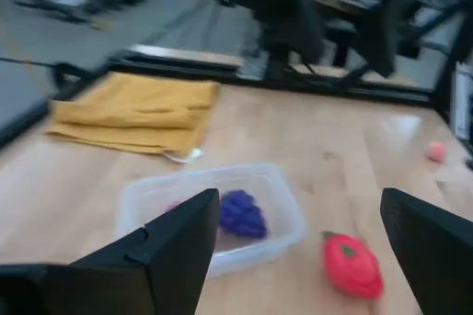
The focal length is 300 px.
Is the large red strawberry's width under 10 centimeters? yes
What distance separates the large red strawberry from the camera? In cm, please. About 27.8 centimeters.
